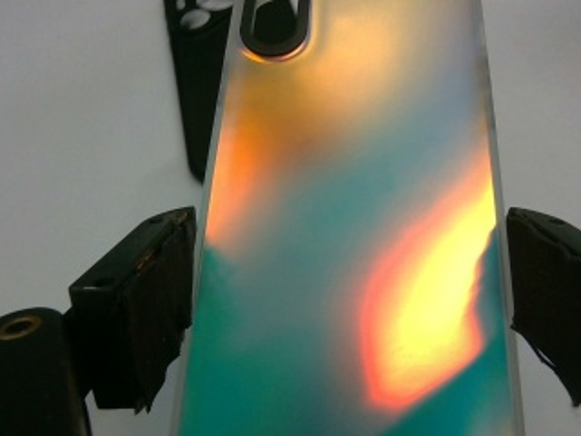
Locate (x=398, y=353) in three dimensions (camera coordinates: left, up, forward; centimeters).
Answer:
(-2.1, -2.6, 7.5)

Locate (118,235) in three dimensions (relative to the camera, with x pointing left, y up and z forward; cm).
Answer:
(8.0, -0.8, 18.8)

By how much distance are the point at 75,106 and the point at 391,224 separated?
215 millimetres

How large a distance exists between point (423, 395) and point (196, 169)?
147 millimetres

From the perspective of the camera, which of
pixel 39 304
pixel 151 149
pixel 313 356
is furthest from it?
pixel 151 149

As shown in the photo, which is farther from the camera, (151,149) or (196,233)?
(151,149)

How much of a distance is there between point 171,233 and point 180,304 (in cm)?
1.4

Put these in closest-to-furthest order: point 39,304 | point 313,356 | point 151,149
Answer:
point 313,356
point 39,304
point 151,149

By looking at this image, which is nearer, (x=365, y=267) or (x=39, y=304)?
(x=365, y=267)

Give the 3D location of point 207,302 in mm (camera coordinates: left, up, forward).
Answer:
(17, -17, 81)

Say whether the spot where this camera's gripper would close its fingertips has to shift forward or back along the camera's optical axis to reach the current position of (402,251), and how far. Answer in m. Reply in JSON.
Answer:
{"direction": "back", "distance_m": 0.032}

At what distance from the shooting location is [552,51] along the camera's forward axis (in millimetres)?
217

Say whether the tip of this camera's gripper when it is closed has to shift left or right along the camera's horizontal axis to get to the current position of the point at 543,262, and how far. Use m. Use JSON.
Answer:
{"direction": "right", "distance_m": 0.033}

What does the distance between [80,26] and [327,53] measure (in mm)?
237

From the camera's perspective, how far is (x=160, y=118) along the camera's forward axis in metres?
0.219

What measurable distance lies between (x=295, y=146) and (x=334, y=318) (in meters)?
0.039

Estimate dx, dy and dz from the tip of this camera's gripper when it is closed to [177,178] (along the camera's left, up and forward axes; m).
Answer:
(0.072, 0.027, 0.087)

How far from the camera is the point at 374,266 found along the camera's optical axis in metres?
0.080

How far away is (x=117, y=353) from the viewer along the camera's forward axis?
6.5 centimetres

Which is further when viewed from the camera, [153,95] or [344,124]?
[153,95]

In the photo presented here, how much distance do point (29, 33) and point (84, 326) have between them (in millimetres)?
278

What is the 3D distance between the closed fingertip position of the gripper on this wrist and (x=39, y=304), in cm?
14.2

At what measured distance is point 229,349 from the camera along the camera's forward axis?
78 mm

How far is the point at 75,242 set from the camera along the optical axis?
18.8cm

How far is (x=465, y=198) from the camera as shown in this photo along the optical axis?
0.084 metres

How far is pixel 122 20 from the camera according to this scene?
0.263 m

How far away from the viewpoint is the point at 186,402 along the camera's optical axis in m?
0.076
